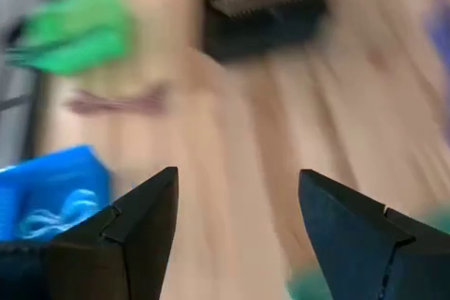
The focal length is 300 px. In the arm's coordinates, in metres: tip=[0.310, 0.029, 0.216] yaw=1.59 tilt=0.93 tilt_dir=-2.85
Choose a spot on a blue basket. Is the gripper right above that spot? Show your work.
Blue basket: at (30, 187)
Going straight down, the gripper lands at: (308, 264)
Offset right in the image: about -0.340 m
Offset up in the image: about 0.106 m
Image right, in the arm's axes = (cos(yaw), sin(yaw)) = (cos(1.59), sin(1.59)) = (-0.019, 1.000)
Image up, in the arm's axes = (-sin(yaw), cos(yaw)) = (-1.000, -0.019)
Move = offset right * image right + offset up * image up = -0.340 * (-0.019, 1.000) + 0.106 * (-1.000, -0.019) = (-0.100, -0.342) m
Target = tip + move = (0.310, 0.029) + (-0.100, -0.342) = (0.210, -0.313) m
Length of the move = sqrt((-0.100)^2 + (-0.342)^2) = 0.356 m
Lined up (within 0.02 m)? 0.356 >= 0.02, so no
